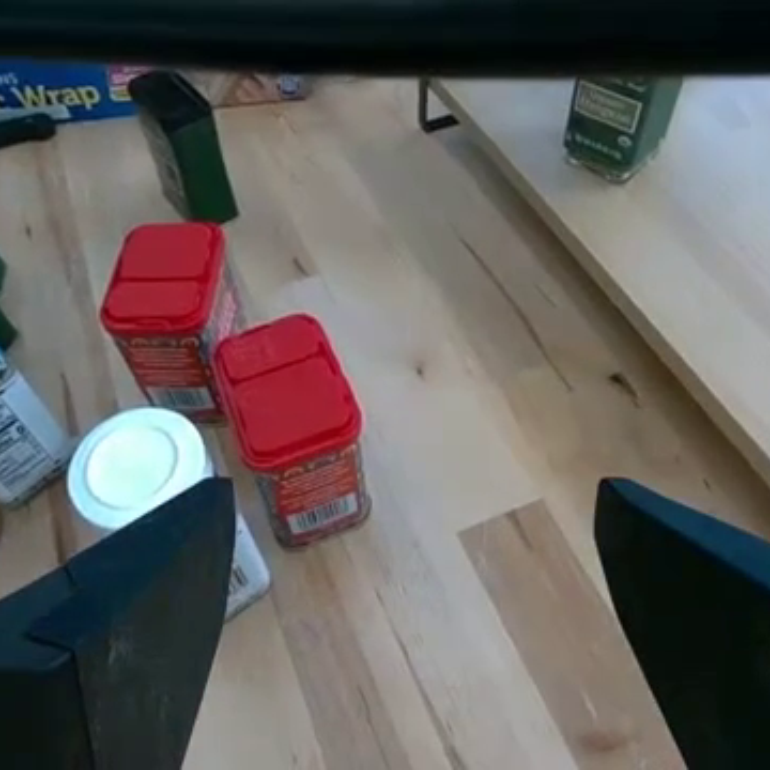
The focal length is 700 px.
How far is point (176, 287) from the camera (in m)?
0.301
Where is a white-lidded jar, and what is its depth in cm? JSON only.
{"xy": [142, 458], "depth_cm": 22.1}
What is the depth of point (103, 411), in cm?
36.6
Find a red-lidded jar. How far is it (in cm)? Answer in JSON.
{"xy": [289, 398], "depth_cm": 26.2}
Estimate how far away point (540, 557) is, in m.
0.303
